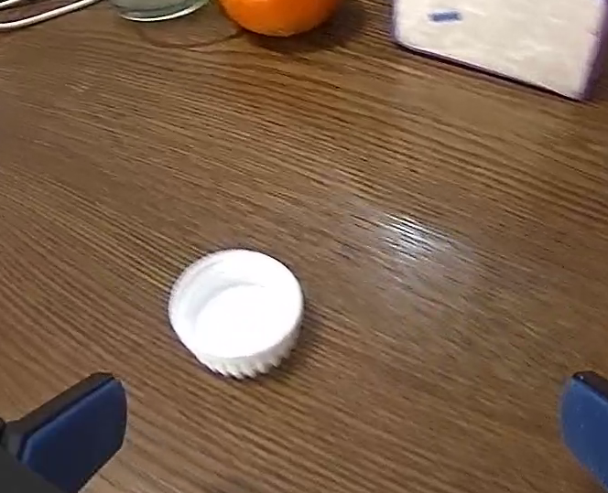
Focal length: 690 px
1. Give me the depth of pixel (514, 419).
Approximately 20.0 centimeters.
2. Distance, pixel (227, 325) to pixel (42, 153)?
Approximately 14.1 centimeters.
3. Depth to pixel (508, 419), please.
Approximately 20.0 centimeters.
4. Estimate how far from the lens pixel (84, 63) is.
Approximately 33.9 centimeters.
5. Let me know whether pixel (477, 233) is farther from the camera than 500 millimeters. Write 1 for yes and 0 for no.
0
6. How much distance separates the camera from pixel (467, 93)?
Approximately 30.4 centimeters.
